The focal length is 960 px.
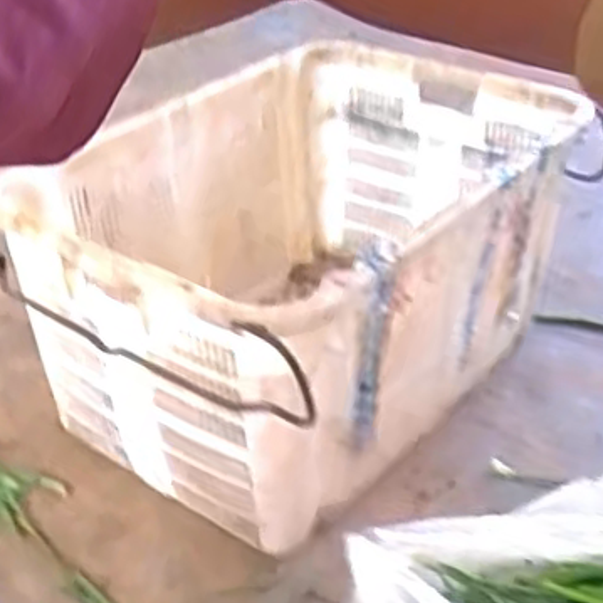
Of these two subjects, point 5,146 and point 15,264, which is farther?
point 15,264

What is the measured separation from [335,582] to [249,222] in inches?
20.16

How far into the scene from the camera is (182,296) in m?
0.85

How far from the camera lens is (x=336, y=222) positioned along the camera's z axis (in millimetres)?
1405

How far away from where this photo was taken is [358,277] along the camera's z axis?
857 millimetres

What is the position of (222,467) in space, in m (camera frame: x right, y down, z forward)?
(-0.081, 0.169, 0.972)

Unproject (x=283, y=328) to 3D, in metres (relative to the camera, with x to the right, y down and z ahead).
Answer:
(-0.016, 0.023, 0.823)

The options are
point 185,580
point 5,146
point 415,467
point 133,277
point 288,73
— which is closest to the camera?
point 5,146

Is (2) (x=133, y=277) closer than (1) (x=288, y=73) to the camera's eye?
Yes

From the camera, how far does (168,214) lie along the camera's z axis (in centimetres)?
119.8

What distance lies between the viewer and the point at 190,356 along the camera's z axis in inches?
35.39

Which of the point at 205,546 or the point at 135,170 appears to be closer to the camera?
the point at 205,546

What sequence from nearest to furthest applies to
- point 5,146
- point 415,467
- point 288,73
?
point 5,146, point 415,467, point 288,73

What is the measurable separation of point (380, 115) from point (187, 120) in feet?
0.87

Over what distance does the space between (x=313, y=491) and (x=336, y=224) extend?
51.2cm

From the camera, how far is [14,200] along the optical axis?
3.253 ft

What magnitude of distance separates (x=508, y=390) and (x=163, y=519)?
0.45 meters

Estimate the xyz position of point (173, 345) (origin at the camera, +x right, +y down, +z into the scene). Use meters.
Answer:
(-0.121, 0.041, 0.902)

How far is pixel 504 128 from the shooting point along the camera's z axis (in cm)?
114.4

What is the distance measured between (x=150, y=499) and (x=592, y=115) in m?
0.65

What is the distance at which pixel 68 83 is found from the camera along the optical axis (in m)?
0.30

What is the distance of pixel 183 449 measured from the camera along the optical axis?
998mm

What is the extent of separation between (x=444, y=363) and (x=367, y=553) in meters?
0.40
